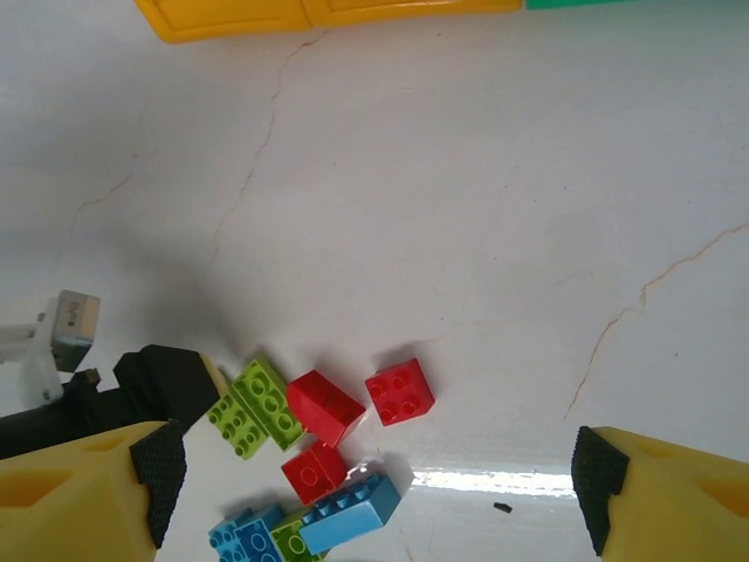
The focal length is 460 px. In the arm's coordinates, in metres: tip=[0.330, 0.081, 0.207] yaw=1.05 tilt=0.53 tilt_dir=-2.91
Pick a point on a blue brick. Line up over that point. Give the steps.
Blue brick: pixel (359, 508)
Going straight down, the gripper lands at: (499, 312)
Offset right in the image ≈ -0.077 m
Offset up in the image ≈ -0.125 m
Image right, in the arm's axes = (cos(yaw), sin(yaw)) = (cos(1.05), sin(1.05)) = (0.498, 0.867)
Image up, in the arm's axes = (-sin(yaw), cos(yaw)) = (-0.867, 0.498)
Move = offset right × image right + offset up × image up = -0.077 × (0.498, 0.867) + (-0.125) × (-0.867, 0.498) = (0.070, -0.129) m
Goal = tip + move = (0.330, 0.081) + (0.070, -0.129) = (0.400, -0.048) m
Distance to move = √(0.070² + (-0.129)²) = 0.147 m
Lined up before moving (within 0.02 m)? 0.147 ≥ 0.02, so no
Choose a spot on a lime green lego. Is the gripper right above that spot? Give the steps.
Lime green lego: pixel (293, 537)
Going straight down, the gripper lands at: (499, 312)
Offset right in the image ≈ -0.132 m
Offset up in the image ≈ -0.167 m
Image right, in the arm's axes = (cos(yaw), sin(yaw)) = (cos(1.05), sin(1.05)) = (0.498, 0.867)
Image up, in the arm's axes = (-sin(yaw), cos(yaw)) = (-0.867, 0.498)
Move = offset right × image right + offset up × image up = -0.132 × (0.498, 0.867) + (-0.167) × (-0.867, 0.498) = (0.079, -0.198) m
Goal = tip + move = (0.330, 0.081) + (0.079, -0.198) = (0.409, -0.117) m
Distance to move = √(0.079² + (-0.198)²) = 0.213 m
Lined up (within 0.02 m)? 0.213 ≥ 0.02, so no
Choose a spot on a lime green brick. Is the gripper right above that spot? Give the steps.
Lime green brick: pixel (238, 426)
Going straight down, the gripper lands at: (499, 312)
Offset right in the image ≈ -0.184 m
Offset up in the image ≈ -0.097 m
Image right, in the arm's axes = (cos(yaw), sin(yaw)) = (cos(1.05), sin(1.05)) = (0.498, 0.867)
Image up, in the arm's axes = (-sin(yaw), cos(yaw)) = (-0.867, 0.498)
Move = offset right × image right + offset up × image up = -0.184 × (0.498, 0.867) + (-0.097) × (-0.867, 0.498) = (-0.008, -0.208) m
Goal = tip + move = (0.330, 0.081) + (-0.008, -0.208) = (0.322, -0.127) m
Distance to move = √((-0.008)² + (-0.208)²) = 0.208 m
Lined up (within 0.02 m)? 0.208 ≥ 0.02, so no
